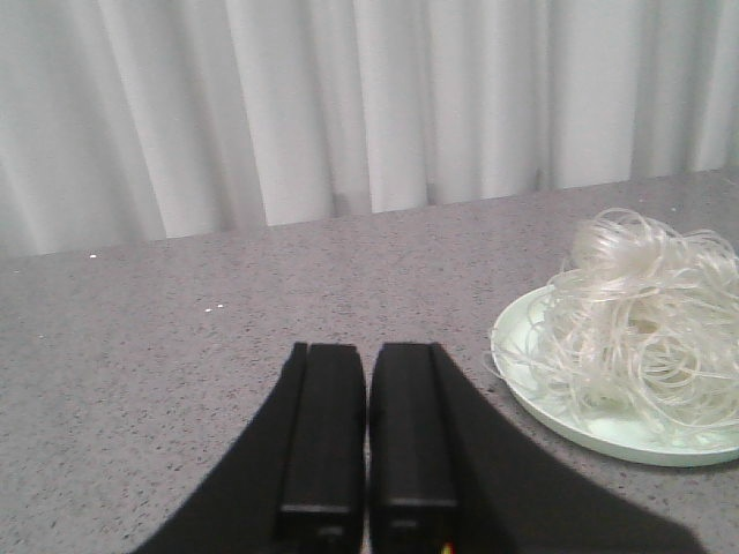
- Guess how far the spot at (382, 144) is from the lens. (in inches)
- That's 25.7 in.
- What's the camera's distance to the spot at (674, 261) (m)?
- 0.343 m from the camera.
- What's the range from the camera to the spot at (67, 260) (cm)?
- I'd say 66.2 cm.
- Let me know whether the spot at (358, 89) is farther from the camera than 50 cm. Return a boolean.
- true
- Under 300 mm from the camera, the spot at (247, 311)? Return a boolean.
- false
